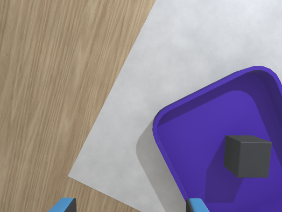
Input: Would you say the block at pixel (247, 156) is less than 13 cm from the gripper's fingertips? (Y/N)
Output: N.
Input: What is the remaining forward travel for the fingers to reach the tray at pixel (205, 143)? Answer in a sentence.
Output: The approach-axis offset between the TCP and the tray at pixel (205, 143) is 14.0 cm.
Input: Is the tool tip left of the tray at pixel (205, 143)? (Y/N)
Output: Y.
